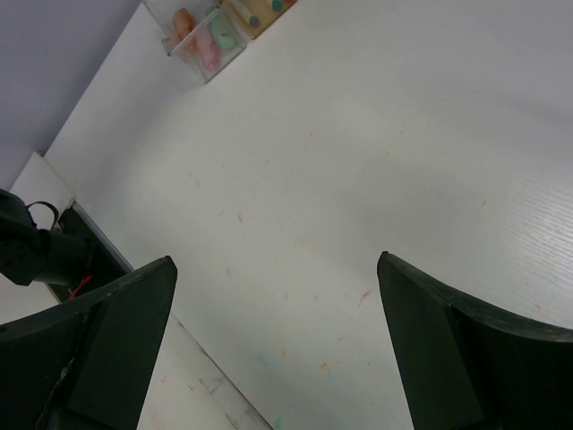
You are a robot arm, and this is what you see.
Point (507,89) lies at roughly 28 cm from the camera.
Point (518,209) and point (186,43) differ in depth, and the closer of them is point (518,209).
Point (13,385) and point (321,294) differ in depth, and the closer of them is point (13,385).
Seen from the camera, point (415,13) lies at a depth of 34 cm.
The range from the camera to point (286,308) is 32 cm.
